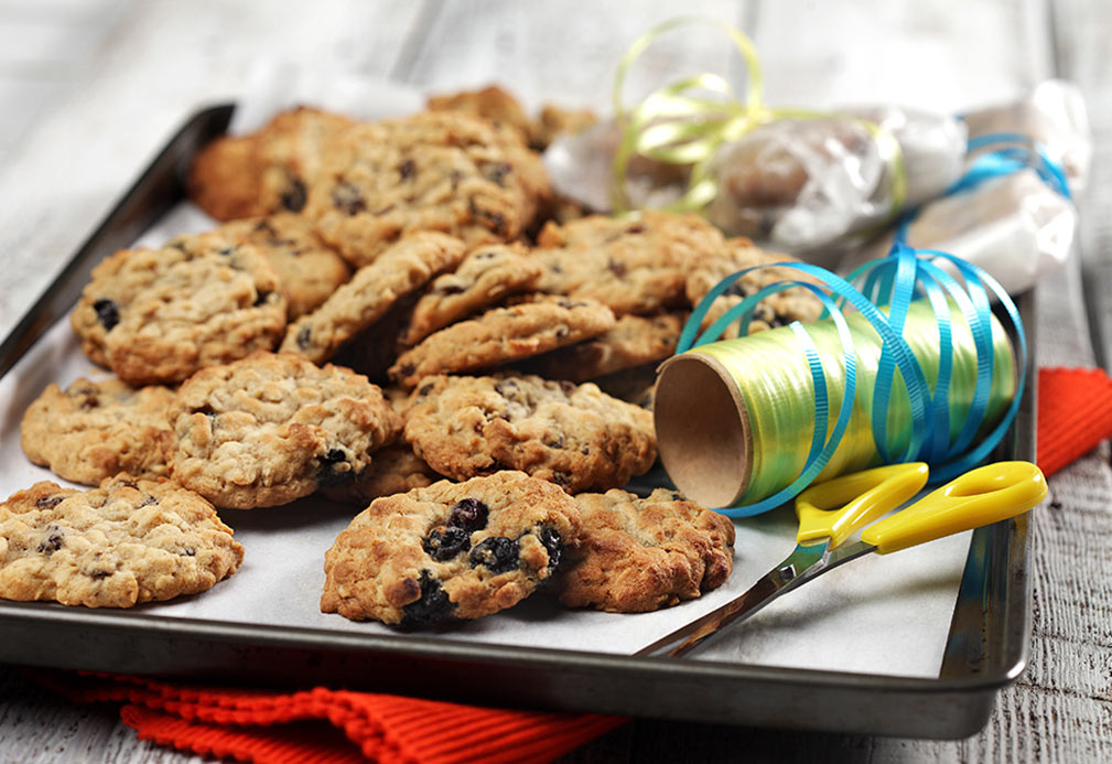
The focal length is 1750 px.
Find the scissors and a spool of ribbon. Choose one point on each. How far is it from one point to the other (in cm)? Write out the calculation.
Scissors: pixel (882, 538), depth ≈ 50.3 cm
Spool of ribbon: pixel (848, 372), depth ≈ 53.1 cm
Difference across the image ≈ 4.8 cm
Depth difference = 53.1 - 50.3 = 2.8 cm
Straight-line distance = √(difference across the image² + depth difference²) = √(4.8² + 2.8²) = 5.6 cm
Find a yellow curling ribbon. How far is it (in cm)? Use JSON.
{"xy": [711, 122], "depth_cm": 70.9}
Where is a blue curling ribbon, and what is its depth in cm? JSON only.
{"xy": [893, 356], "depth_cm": 53.7}
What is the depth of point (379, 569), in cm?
49.3
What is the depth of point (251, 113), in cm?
76.3
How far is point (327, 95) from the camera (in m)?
0.761
